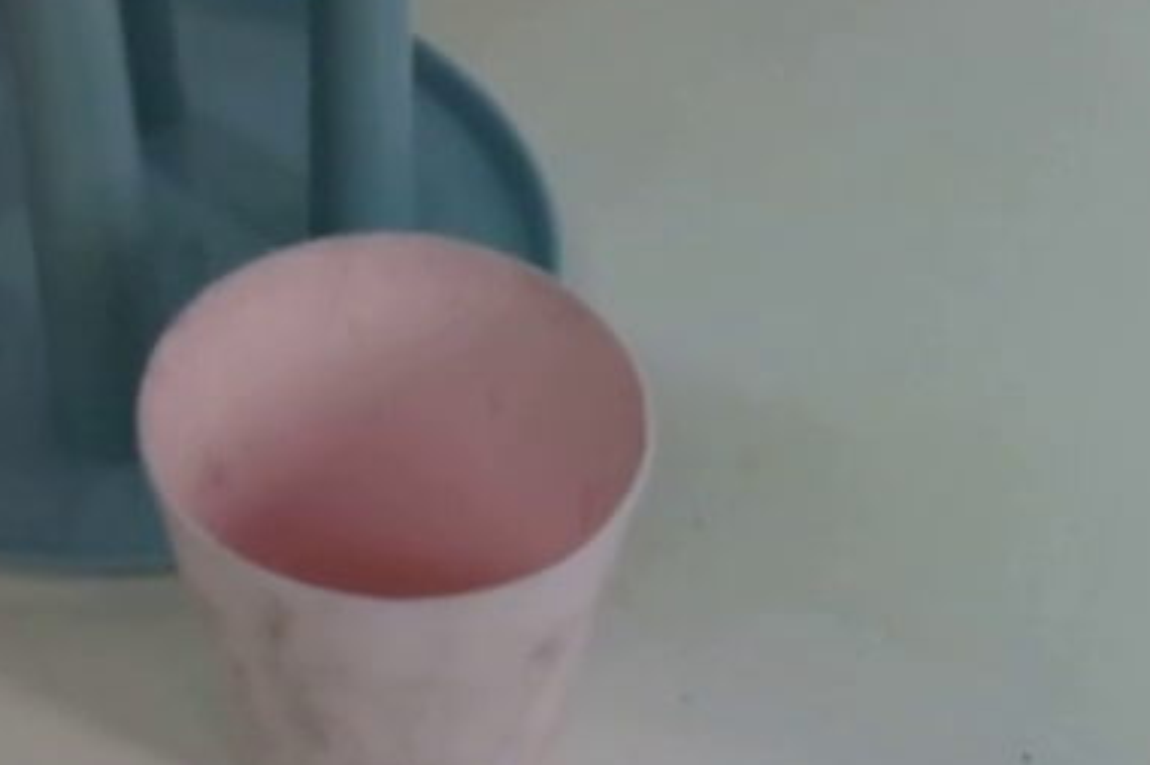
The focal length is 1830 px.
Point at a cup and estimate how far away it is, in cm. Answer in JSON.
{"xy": [394, 433], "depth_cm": 33.5}
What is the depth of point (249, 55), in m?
0.460
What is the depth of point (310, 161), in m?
0.400
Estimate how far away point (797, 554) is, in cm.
40.1
